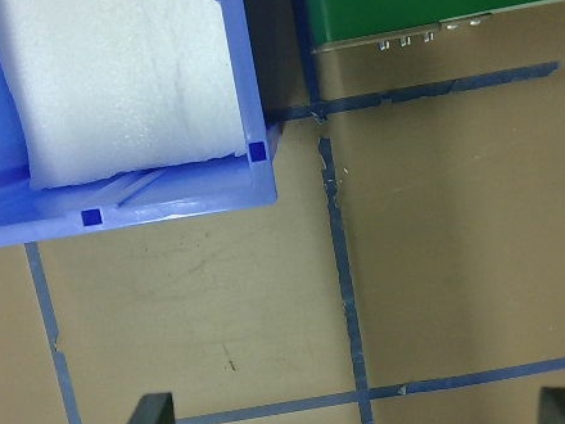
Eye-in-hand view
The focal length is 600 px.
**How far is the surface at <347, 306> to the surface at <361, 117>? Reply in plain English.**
Approximately 15.3 centimeters.

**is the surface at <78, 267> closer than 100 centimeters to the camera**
Yes

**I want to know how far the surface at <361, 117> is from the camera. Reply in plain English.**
Around 45.3 centimeters.

